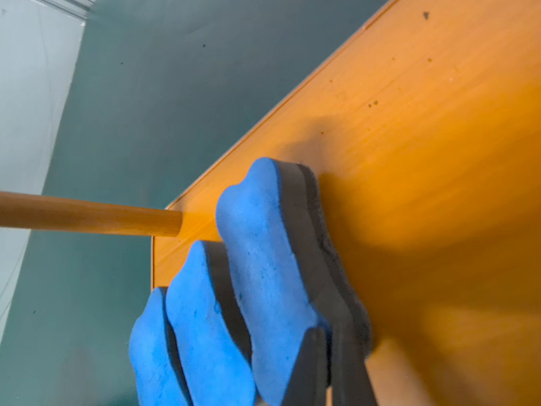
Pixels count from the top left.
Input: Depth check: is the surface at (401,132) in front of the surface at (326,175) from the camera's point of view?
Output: yes
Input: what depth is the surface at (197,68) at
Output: 26 centimeters
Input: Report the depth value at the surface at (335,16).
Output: 16 centimeters
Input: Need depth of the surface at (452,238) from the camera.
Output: 10 centimeters
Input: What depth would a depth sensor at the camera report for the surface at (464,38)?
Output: 10 centimeters
